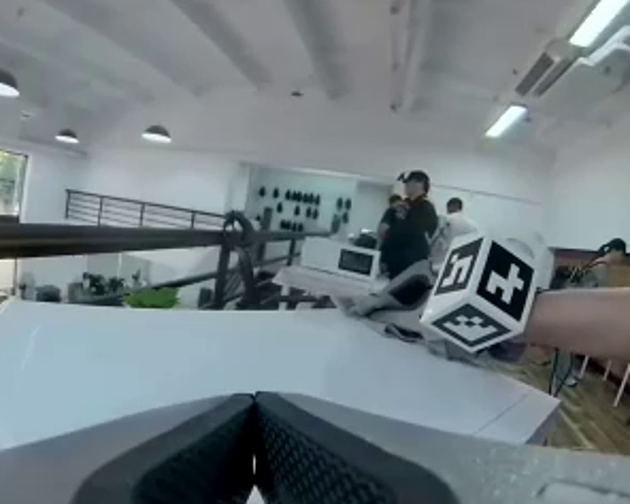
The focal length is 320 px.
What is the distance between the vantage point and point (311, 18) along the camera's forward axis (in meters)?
3.431

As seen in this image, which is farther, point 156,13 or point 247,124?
point 247,124

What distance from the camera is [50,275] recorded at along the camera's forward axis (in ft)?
19.901

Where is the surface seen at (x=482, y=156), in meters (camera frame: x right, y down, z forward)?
(2.798, -1.532, 5.072)

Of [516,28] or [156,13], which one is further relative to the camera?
[156,13]

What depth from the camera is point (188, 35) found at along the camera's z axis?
3893 millimetres

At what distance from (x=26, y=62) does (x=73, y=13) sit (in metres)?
1.786

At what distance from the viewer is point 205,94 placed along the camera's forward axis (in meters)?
5.656

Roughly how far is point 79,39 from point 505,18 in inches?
223.73

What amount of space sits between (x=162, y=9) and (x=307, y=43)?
6.495ft

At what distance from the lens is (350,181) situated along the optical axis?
5.932 meters

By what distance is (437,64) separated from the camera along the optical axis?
13.252 ft

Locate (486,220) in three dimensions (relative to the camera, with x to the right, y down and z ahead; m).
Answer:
(2.797, -0.487, 5.096)

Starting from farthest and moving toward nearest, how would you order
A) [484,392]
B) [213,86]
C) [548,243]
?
1. [213,86]
2. [548,243]
3. [484,392]

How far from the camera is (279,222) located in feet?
20.349

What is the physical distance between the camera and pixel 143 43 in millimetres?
4042

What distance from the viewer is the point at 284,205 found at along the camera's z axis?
6147 millimetres

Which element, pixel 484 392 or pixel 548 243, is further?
pixel 548 243

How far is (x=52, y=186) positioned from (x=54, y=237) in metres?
6.910

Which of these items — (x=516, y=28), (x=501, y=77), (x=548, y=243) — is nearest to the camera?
(x=516, y=28)

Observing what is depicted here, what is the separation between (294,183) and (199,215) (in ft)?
6.513

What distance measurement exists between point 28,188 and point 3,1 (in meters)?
3.977

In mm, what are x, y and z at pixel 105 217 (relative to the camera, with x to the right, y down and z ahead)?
(-4487, -703, 6018)
